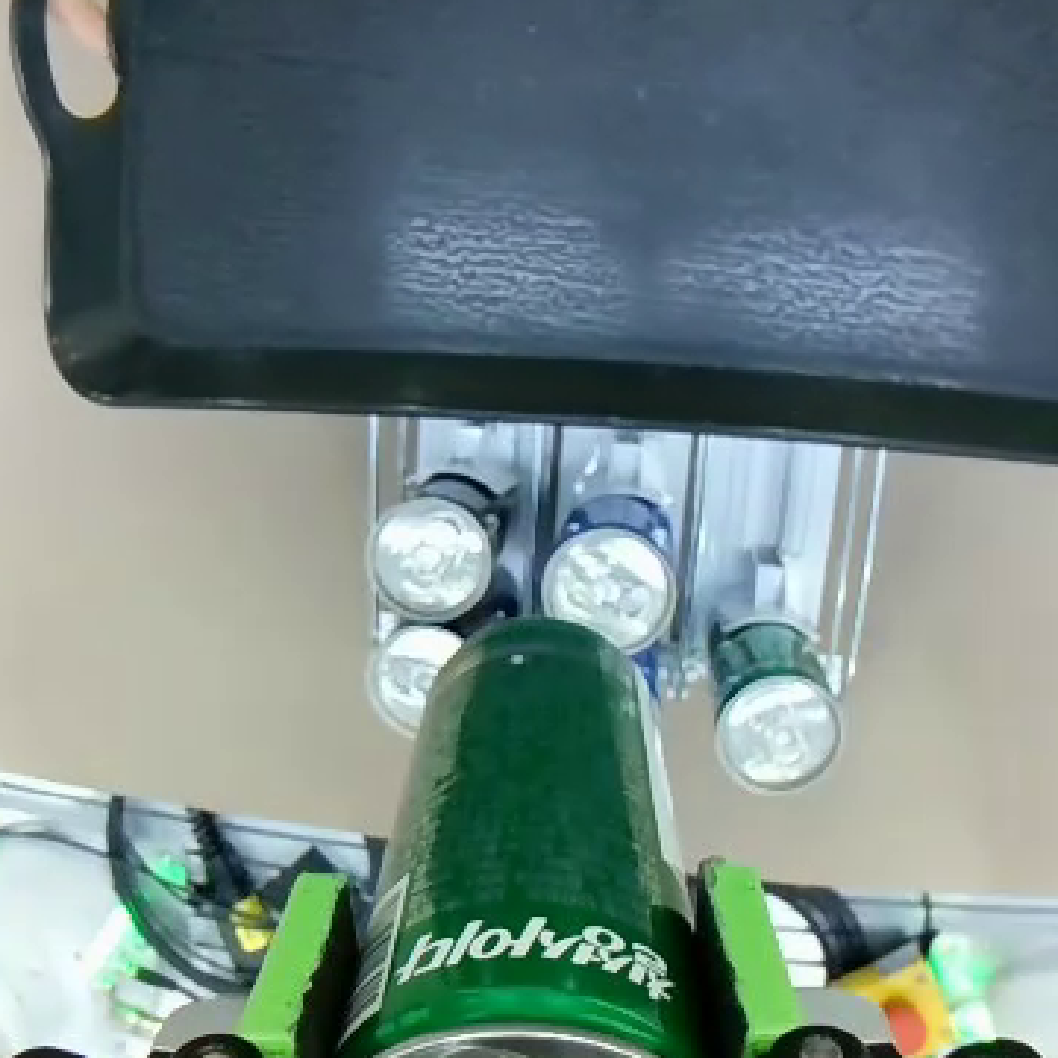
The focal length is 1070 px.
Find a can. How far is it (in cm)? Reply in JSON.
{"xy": [780, 721], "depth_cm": 41.8}
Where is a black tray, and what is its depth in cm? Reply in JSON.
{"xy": [671, 142], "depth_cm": 32.1}
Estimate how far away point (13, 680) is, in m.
0.61
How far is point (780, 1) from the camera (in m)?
0.30
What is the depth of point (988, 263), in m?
0.32
